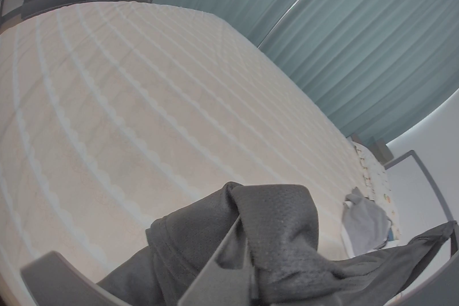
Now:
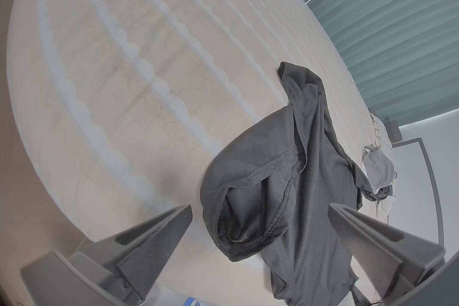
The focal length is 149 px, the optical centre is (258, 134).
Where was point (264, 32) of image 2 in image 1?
[145, 121]
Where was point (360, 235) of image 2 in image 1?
on the gripper
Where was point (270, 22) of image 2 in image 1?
[164, 98]
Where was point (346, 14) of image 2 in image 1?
[303, 46]
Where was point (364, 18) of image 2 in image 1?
[322, 45]
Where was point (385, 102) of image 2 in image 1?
[365, 124]
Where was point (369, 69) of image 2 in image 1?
[340, 95]
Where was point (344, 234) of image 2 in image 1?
on the gripper
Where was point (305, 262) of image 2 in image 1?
out of view
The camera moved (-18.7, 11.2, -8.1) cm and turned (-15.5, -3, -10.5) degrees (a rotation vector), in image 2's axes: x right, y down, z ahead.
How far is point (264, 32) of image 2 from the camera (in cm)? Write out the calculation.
In image 1: (145, 121)
Lens distortion: too large to triangulate
Depth by eye ≈ 29.3 cm
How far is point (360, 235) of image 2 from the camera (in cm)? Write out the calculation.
In image 1: it moves with the camera, so can't triangulate
Depth by eye ≈ 5.4 cm
